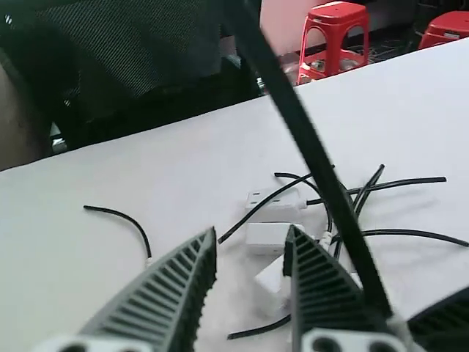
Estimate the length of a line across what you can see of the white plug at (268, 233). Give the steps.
Actual size ≈ 2.5 cm
Endpoints: (268, 223), (268, 254)
Size in pixels = 254 - 223 = 31 px
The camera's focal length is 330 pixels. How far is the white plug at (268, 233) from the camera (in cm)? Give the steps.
Distance = focal length * actual size / size in pixels = 330 * 2.5 / 31 = 26.6 cm
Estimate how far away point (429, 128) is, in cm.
35.5
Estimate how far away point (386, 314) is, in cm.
8.4
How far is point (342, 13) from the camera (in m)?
1.588
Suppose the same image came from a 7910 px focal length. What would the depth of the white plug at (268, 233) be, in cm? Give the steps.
Distance = focal length * actual size / size in pixels = 7910 * 2.5 / 31 = 637.9 cm
